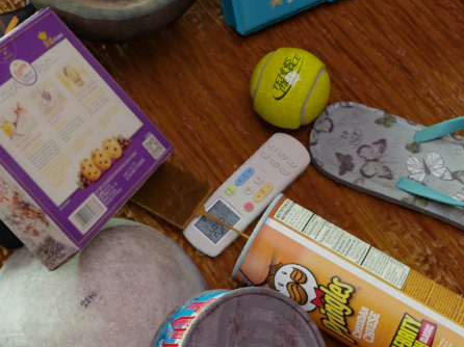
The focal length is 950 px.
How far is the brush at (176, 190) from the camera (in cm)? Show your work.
Opposite edges: (189, 172), (153, 217)
Physical size across the view ≈ 4.5 cm
Size in the image = √((189 − 153)² + (217 − 172)²) = 58 px
Distance from the camera = focal length × physical size / size in the image = 950 × 4.5 / 58 = 73.7 cm
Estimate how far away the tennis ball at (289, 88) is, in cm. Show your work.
Opposite edges: (289, 47), (289, 129)
Physical size across the view ≈ 6.8 cm
Size in the image = 129 − 47 = 82 px
Distance from the camera = focal length × physical size / size in the image = 950 × 6.8 / 82 = 78.8 cm
